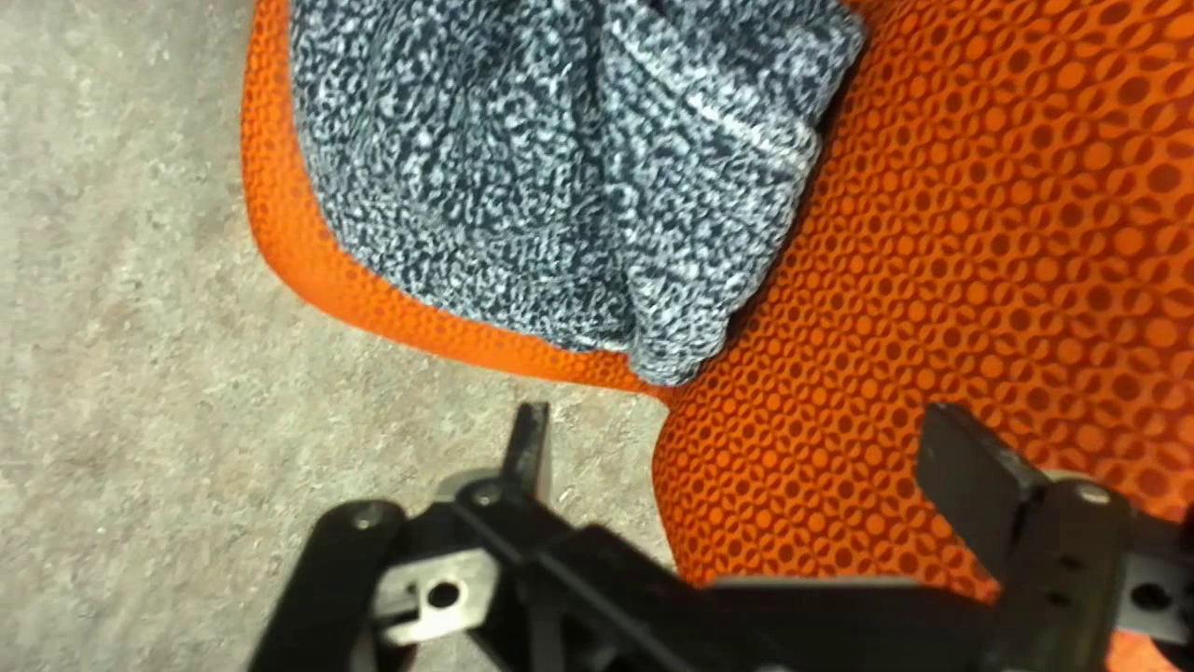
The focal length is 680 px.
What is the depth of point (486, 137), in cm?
46.4
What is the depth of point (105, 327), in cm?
123.7
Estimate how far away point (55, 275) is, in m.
1.174
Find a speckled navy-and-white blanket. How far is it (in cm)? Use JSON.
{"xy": [560, 167], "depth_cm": 46.2}
